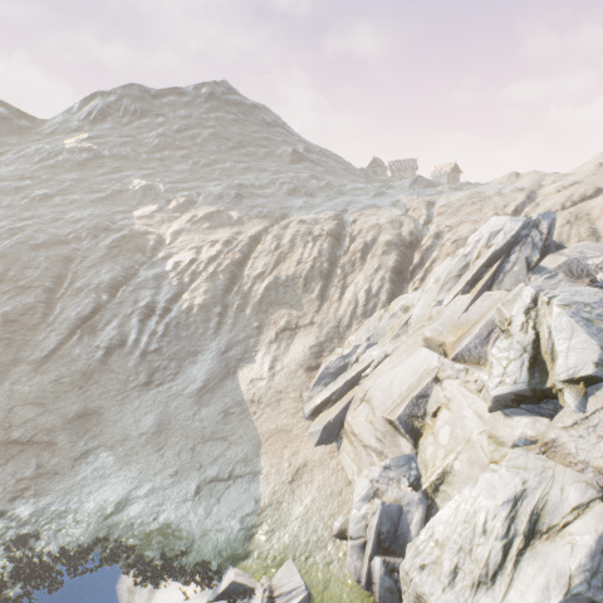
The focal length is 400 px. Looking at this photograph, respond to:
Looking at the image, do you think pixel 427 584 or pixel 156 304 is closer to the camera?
pixel 427 584

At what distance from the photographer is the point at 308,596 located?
13780 mm

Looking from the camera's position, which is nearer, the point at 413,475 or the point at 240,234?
the point at 413,475

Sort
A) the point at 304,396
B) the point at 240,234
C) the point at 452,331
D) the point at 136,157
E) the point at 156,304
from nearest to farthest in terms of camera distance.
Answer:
the point at 452,331
the point at 304,396
the point at 156,304
the point at 240,234
the point at 136,157

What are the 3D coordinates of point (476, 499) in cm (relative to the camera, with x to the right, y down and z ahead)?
(554, 625, 1221)

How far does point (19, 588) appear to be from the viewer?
631 inches

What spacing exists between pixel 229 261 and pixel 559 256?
30.0 meters

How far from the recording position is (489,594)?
1000 centimetres

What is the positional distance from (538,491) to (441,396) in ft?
20.6

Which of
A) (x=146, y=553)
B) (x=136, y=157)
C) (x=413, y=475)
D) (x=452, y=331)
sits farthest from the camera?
(x=136, y=157)

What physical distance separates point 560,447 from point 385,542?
702cm

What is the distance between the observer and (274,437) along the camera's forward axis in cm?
2265

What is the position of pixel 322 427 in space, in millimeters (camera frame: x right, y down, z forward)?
(1190, 7035, 22046)

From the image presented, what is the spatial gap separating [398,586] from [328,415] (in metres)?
10.3

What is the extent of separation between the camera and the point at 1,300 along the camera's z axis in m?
36.6

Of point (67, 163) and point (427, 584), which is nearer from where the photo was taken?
point (427, 584)

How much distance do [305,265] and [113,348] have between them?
17.7 metres

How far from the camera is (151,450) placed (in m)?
23.4

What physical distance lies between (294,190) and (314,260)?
102 ft

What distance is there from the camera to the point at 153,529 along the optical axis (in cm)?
1825

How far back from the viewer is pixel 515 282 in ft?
62.4

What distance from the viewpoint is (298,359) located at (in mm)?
28467

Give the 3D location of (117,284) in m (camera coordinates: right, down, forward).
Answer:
(-17.44, -1.54, 39.28)
